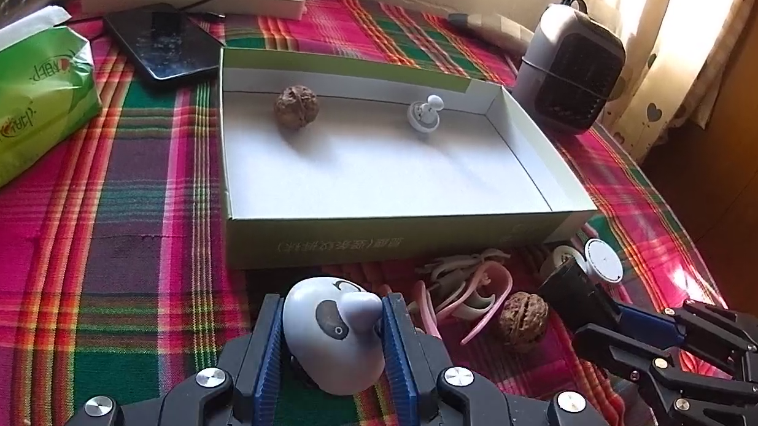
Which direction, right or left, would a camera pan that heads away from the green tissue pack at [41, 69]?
right
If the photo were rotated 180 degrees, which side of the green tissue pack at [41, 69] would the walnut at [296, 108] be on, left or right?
left
